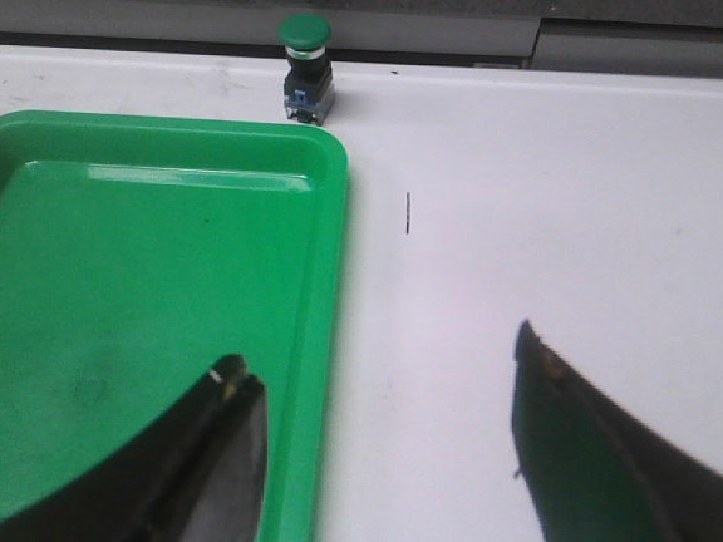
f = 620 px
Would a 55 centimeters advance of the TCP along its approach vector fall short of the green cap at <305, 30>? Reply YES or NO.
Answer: NO
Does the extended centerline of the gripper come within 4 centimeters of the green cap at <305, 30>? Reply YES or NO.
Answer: NO
